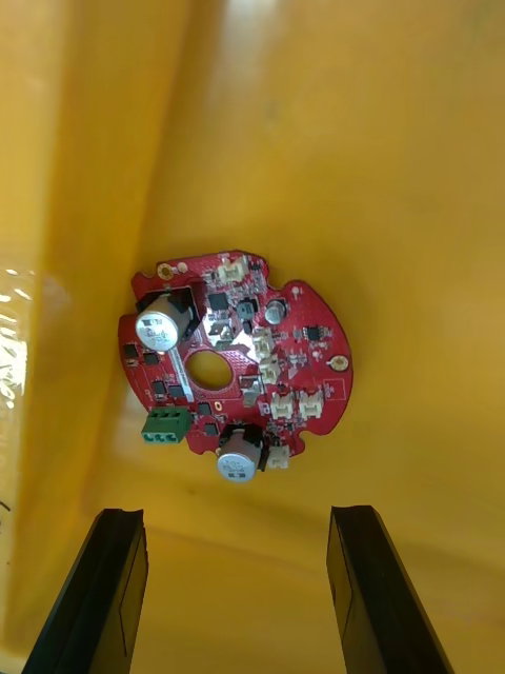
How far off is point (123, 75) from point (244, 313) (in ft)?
0.25

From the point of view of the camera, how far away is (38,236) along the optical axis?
90 millimetres

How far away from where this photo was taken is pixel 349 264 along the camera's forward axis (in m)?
0.15

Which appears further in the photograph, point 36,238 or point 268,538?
point 268,538

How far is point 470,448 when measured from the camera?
179mm

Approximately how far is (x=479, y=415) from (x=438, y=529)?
71mm

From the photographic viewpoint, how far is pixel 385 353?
16.1 centimetres

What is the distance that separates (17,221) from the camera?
0.09m

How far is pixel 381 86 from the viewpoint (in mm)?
122

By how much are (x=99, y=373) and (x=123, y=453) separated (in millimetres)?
55

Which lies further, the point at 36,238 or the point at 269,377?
the point at 269,377

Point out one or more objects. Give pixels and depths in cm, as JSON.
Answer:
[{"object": "round red circuit board", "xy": [237, 363], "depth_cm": 15.6}]

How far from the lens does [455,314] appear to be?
152mm

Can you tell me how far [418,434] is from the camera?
7.00 inches

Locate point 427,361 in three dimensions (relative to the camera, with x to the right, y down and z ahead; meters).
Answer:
(0.073, 0.014, 0.161)

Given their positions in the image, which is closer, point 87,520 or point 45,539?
point 45,539

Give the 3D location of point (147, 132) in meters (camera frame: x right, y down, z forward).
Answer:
(-0.028, -0.058, 0.123)

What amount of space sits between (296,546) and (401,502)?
6.0cm
